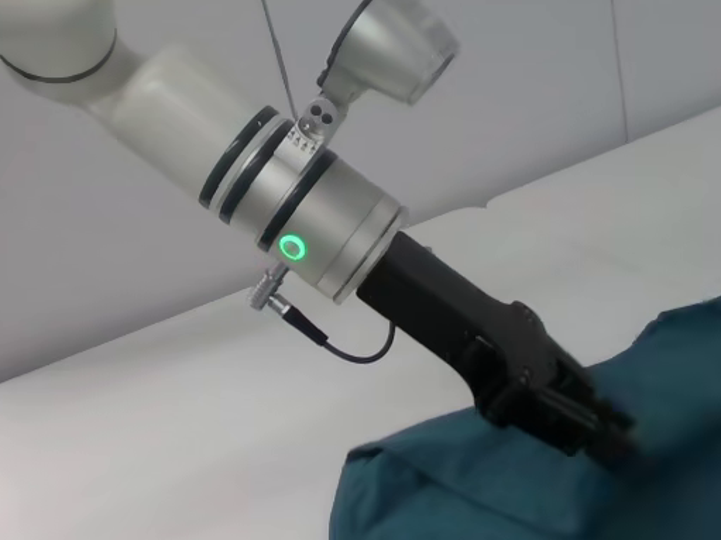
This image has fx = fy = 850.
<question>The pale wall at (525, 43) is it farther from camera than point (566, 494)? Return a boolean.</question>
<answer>true</answer>
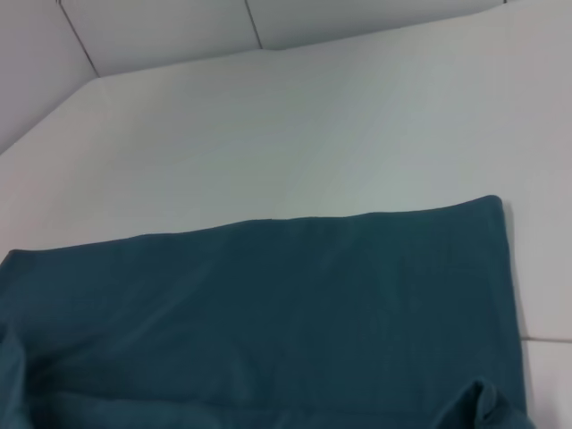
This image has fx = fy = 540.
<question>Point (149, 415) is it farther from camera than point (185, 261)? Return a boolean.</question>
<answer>false</answer>
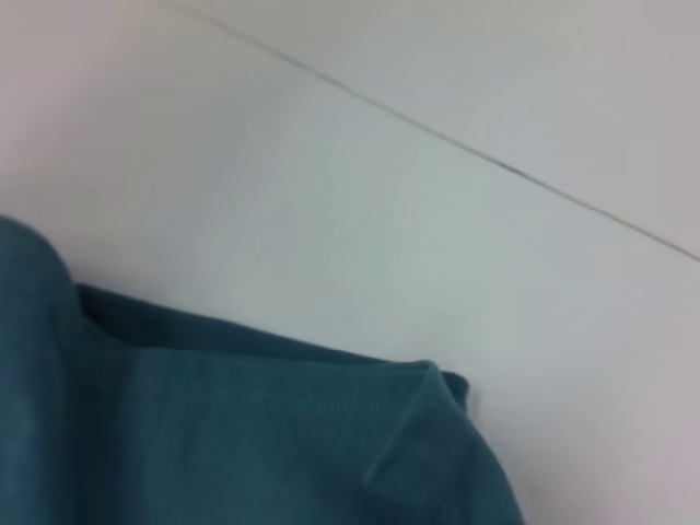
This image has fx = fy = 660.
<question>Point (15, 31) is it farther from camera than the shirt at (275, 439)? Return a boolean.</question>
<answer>true</answer>
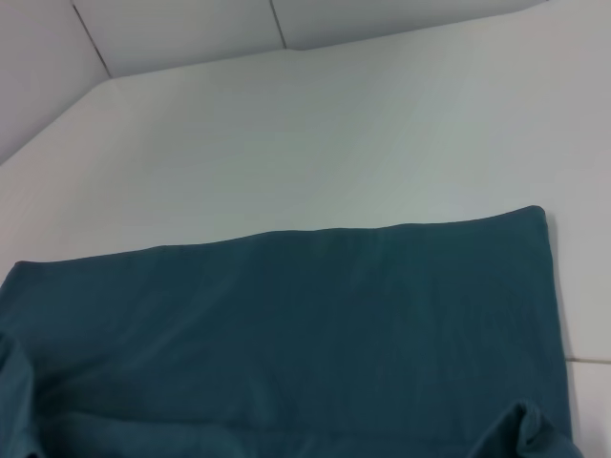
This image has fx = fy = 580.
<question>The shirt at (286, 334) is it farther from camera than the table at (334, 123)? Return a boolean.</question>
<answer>false</answer>
